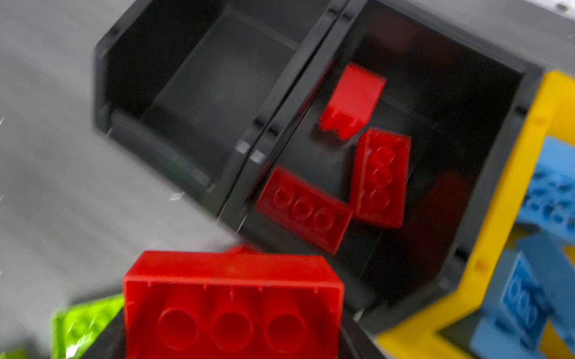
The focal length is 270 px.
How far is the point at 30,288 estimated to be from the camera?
7.19 inches

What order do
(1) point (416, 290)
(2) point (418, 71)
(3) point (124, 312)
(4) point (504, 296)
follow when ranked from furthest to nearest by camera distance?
(2) point (418, 71), (4) point (504, 296), (1) point (416, 290), (3) point (124, 312)

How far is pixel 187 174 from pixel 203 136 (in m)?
0.06

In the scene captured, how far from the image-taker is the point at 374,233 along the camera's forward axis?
231 millimetres

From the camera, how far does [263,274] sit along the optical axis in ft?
0.27

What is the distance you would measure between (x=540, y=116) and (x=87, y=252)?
31.4cm

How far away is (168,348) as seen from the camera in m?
0.08

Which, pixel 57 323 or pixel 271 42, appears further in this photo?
pixel 271 42

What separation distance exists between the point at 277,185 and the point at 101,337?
0.14 meters

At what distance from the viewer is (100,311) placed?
0.597 ft

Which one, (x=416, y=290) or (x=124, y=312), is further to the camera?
(x=416, y=290)

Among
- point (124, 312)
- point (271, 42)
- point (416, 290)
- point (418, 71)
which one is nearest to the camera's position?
point (124, 312)

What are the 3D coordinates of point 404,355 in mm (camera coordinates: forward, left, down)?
(189, -67, 99)

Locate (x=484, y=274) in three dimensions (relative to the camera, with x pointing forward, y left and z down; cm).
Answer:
(16.0, -9.4, 4.3)

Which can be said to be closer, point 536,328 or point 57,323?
point 57,323

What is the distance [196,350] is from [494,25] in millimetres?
370

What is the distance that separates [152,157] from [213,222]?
0.07m

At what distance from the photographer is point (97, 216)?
0.20 metres

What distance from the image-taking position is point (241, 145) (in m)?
0.15

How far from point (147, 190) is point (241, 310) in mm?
171

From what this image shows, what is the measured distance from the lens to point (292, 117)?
160 millimetres

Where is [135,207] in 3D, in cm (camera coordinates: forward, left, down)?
(20.8, 12.7, 2.3)

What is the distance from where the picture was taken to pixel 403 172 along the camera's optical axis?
22.0 centimetres
